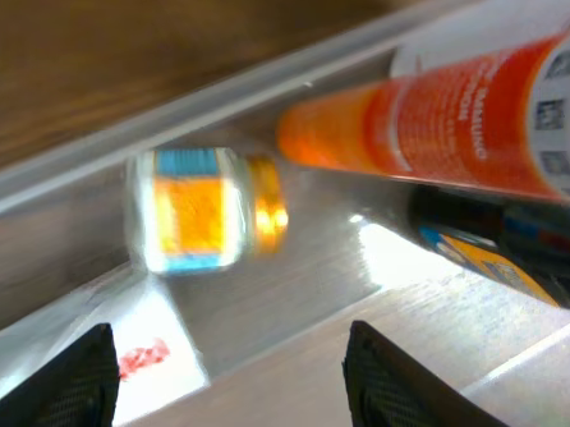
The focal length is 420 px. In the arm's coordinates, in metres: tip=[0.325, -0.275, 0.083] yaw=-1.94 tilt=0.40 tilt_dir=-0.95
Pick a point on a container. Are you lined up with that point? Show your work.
Container: pixel (206, 217)
Spot straight below the gripper: (201, 280)
Error right in the image ~ 0.001 m
Error up in the image ~ 0.022 m
Image right, in the arm's axes = (cos(yaw), sin(yaw)) = (cos(-1.94), sin(-1.94)) = (-0.361, -0.933)
Image up, in the arm's axes = (-sin(yaw), cos(yaw)) = (0.933, -0.361)
Move = error right * image right + error up * image up = 0.001 * (-0.361, -0.933) + 0.022 * (0.933, -0.361) = (0.020, -0.009) m
New position = tip + move = (0.325, -0.275) + (0.020, -0.009) = (0.345, -0.284) m
Distance to move = sqrt(0.020**2 + (-0.009)**2) = 0.022 m
Lined up (within 0.02 m)? 0.022 >= 0.02, so no
